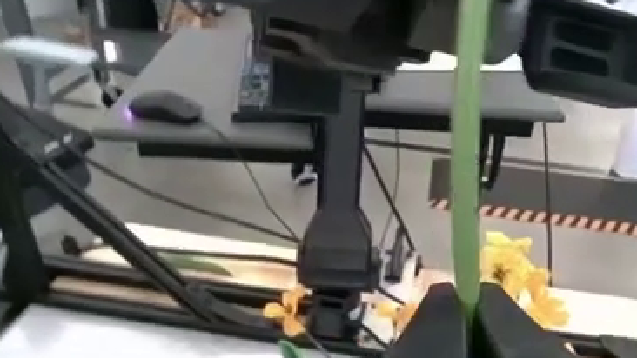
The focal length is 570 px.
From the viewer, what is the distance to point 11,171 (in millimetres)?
621

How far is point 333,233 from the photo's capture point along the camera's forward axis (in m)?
0.583

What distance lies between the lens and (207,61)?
50.36 inches

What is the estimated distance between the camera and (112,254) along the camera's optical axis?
0.793 meters

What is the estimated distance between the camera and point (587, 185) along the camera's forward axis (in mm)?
2738

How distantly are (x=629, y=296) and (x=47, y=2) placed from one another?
282.1 centimetres

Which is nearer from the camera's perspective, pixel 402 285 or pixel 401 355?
pixel 401 355

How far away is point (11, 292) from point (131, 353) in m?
0.162

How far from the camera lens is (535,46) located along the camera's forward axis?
172mm

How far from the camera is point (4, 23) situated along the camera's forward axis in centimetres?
238.1

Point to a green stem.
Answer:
(476, 94)

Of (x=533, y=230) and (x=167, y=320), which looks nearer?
(x=167, y=320)

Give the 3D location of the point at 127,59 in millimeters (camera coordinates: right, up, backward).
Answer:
(-879, 557, -2888)

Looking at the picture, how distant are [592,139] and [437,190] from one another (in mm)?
1316

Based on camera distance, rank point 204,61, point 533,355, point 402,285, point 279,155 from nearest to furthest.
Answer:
point 533,355
point 402,285
point 279,155
point 204,61

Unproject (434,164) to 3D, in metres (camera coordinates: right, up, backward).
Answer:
(0.588, 0.074, -2.800)

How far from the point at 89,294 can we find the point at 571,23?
2.219 feet

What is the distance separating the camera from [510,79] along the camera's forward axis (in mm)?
1118
